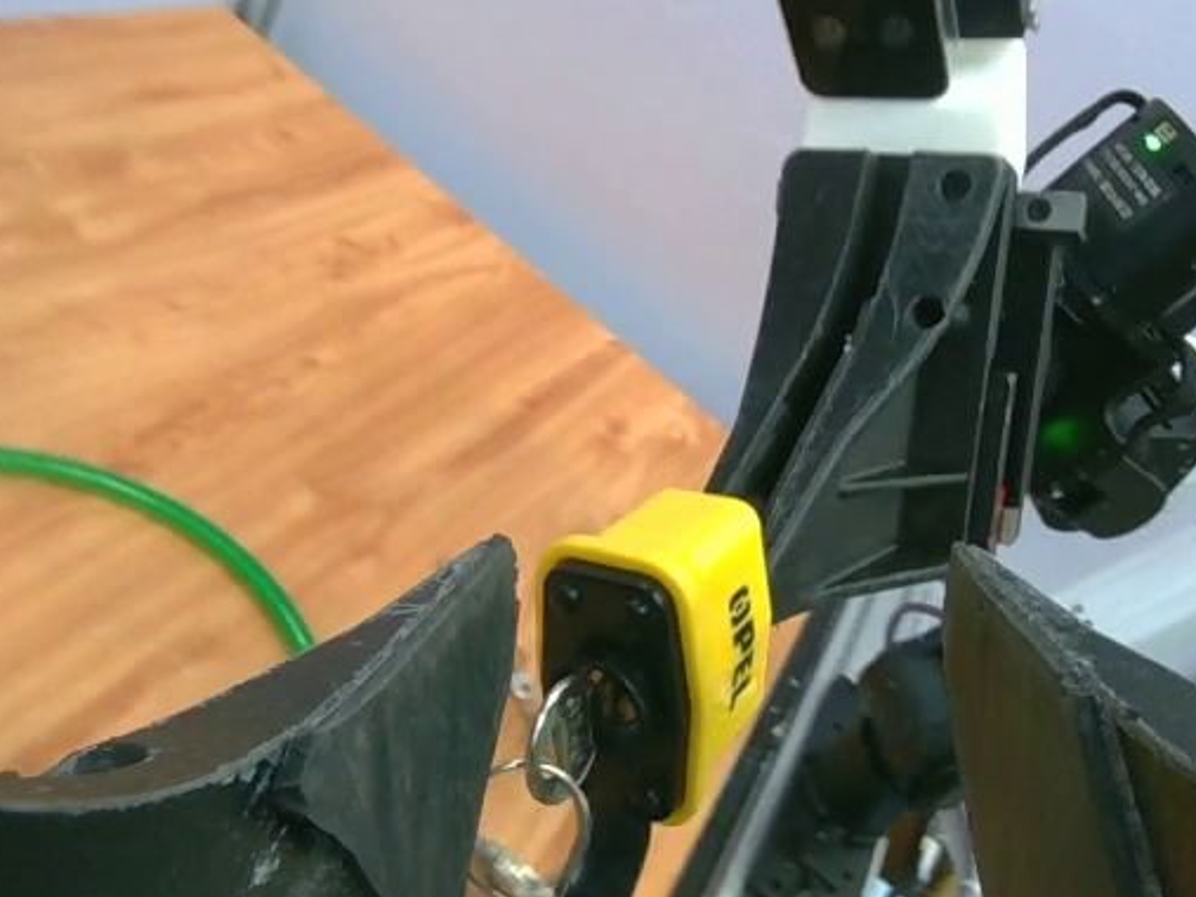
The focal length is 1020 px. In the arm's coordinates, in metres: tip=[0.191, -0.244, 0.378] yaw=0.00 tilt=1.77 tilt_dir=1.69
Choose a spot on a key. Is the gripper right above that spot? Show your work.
Key: at (562, 723)
Spot straight below the gripper: (702, 592)
Gap right in the image: about -0.009 m
Gap up in the image: about -0.011 m
Image right, in the arm's axes = (cos(yaw), sin(yaw)) = (cos(0.00), sin(0.00)) = (1.000, 0.000)
Image up, in the arm's axes = (-sin(yaw), cos(yaw)) = (0.000, 1.000)
Move = gap right * image right + gap up * image up = -0.009 * (1.000, 0.000) + (-0.011) * (0.000, 1.000) = (-0.009, -0.011) m
Goal = tip + move = (0.191, -0.244) + (-0.009, -0.011) = (0.182, -0.255) m
Distance to move = sqrt((-0.009)^2 + (-0.011)^2) = 0.014 m
Lined up (within 0.02 m)? 0.014 < 0.02, so yes
